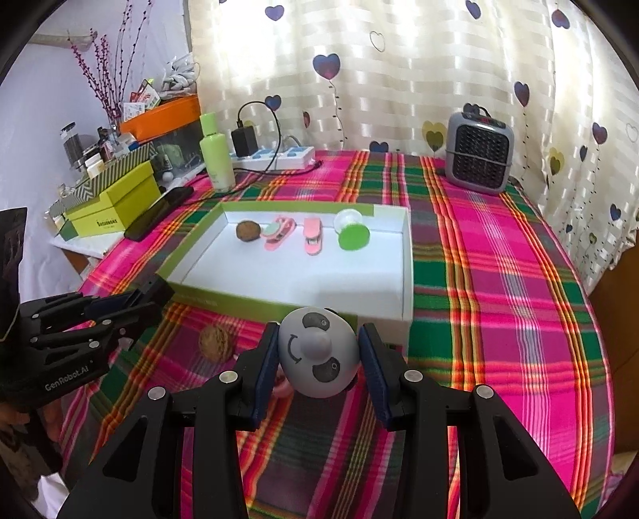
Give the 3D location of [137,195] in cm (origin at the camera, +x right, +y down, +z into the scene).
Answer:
(-39.1, -15.8, 41.1)

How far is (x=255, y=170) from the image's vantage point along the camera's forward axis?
47.8 centimetres

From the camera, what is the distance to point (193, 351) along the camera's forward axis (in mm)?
191

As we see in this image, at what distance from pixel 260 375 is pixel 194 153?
0.694 metres

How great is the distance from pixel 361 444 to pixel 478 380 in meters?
0.098

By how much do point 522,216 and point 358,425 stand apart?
38.4 cm

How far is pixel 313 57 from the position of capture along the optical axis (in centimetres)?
38.8

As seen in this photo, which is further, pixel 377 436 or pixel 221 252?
pixel 221 252

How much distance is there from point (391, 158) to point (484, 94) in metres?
0.283

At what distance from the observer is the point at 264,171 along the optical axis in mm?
436

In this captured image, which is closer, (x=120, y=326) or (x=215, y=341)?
(x=120, y=326)

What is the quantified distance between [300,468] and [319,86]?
0.631 meters

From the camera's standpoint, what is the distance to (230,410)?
65 millimetres

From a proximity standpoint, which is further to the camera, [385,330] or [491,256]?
[491,256]

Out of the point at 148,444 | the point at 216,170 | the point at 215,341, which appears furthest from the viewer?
the point at 216,170

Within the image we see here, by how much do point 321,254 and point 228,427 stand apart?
0.711 ft

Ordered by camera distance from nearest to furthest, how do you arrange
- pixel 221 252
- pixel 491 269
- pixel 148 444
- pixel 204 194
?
pixel 148 444 → pixel 491 269 → pixel 221 252 → pixel 204 194

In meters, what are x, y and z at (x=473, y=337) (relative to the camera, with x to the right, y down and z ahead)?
(0.130, 0.058, 0.170)

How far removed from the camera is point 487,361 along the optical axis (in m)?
0.152

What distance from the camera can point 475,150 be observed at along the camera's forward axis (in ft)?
0.974

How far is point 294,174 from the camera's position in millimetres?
432

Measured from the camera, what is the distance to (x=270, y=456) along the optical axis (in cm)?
12.6

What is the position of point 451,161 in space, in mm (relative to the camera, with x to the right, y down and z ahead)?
(220, -176, 336)
